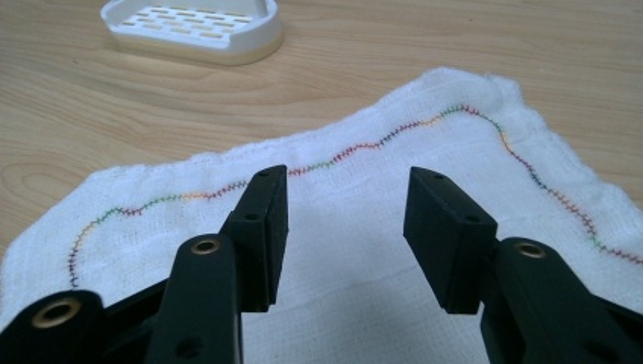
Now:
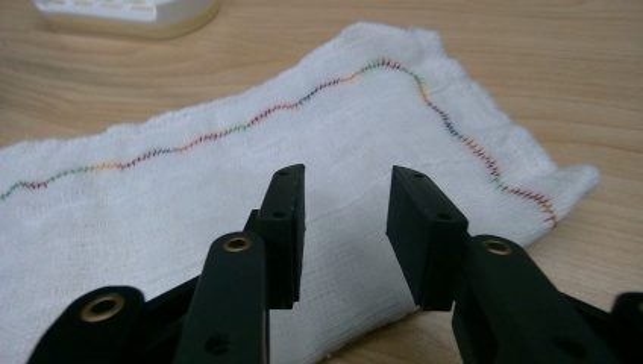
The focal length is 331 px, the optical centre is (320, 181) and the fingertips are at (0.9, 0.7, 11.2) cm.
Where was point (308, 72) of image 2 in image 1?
[387, 112]
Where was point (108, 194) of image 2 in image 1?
[198, 225]
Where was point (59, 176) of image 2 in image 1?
[152, 204]
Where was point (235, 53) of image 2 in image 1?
[305, 85]
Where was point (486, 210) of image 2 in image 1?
[588, 270]
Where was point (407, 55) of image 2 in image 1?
[486, 102]
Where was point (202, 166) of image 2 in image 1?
[291, 202]
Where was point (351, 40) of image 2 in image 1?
[431, 84]
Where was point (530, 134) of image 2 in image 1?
[624, 193]
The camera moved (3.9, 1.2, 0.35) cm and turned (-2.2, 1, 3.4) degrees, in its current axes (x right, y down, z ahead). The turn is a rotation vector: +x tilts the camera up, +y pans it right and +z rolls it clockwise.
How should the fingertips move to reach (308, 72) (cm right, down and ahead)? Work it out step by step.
In image 1: (387, 112)
Lens distortion: small
Corrected for the turn = (387, 112) rotated by (2.2, -1, -3.4) degrees = (377, 95)
Disparity in x = 377 - 308 = 69 px
Pixels from centre = 377 - 320 = 57 px
Depth = (focal length * move right - pixels from centre * move ahead) / disparity = (331 * 3.9 - 57 * 0.35) / 69 = (1290.9 - 19.95) / 69 = 1270.95 / 69 = 18.4 cm
Right of the camera = (x - centre x) * depth / focal length = (308 - 320) * 18.4 / 331 = -0.7 cm
Down from the camera = (y - centre y) * depth / focal length = (72 - 181) * 18.4 / 331 = -6.1 cm
From the fingertips = (right, down, depth) - fingertips = (-0.7, -6.1, 18.4) - (0.9, 0.7, 11.2) = (-1.6, -6.8, 7.2) cm
Would closing now pinch that exact spot? no
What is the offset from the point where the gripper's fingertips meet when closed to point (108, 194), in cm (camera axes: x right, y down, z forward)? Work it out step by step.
In image 1: (198, 225)
Lens distortion: small
Corrected for the turn = (198, 225) rotated by (2.2, -1, -3.4) degrees = (194, 220)
Disparity in x = 194 - 108 = 86 px
Pixels from centre = 194 - 320 = -126 px
Depth = (focal length * move right - pixels from centre * move ahead) / disparity = (331 * 3.9 - (-126) * 0.35) / 86 = (1290.9 - (-44.1)) / 86 = 1335 / 86 = 15.5 cm
Right of the camera = (x - centre x) * depth / focal length = (108 - 320) * 15.5 / 331 = -9.9 cm
Down from the camera = (y - centre y) * depth / focal length = (194 - 181) * 15.5 / 331 = 0.6 cm
From the fingertips = (right, down, depth) - fingertips = (-9.9, 0.6, 15.5) - (0.9, 0.7, 11.2) = (-10.8, -0.1, 4.3) cm
Would closing now pinch that exact spot? no
